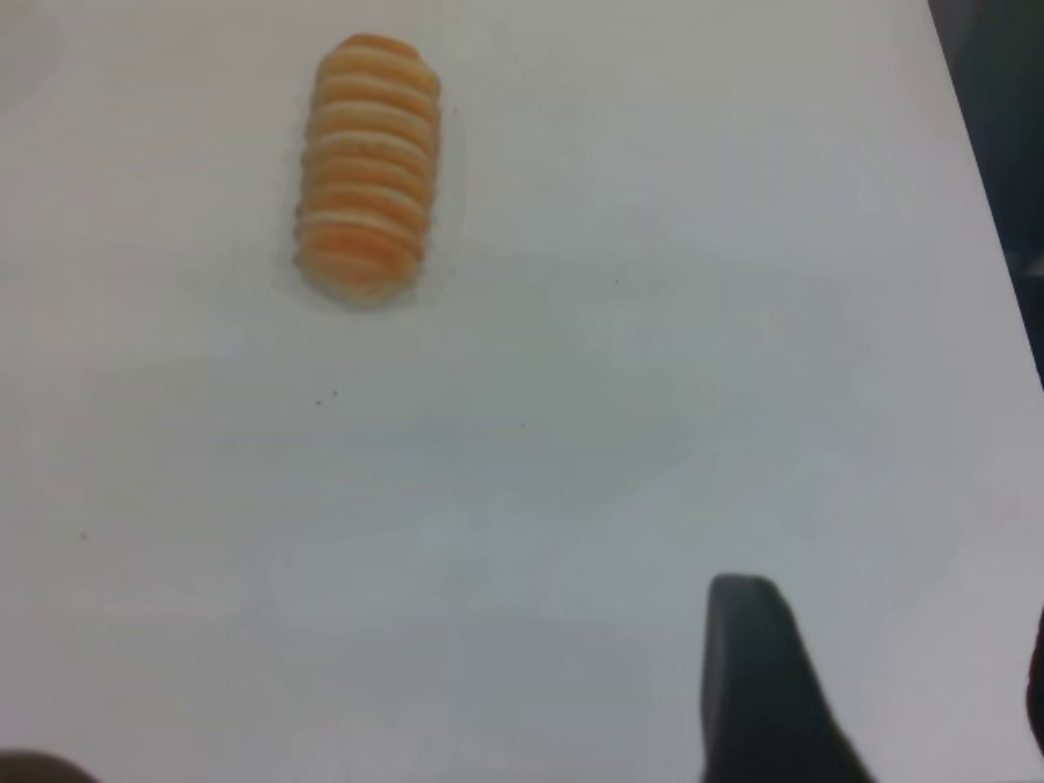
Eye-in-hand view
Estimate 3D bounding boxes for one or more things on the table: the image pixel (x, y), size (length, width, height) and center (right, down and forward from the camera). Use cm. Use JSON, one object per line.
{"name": "orange ridged bread roll", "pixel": [371, 155], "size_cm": [14.0, 6.2, 4.3], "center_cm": [-7.4, -10.8, 49.0]}

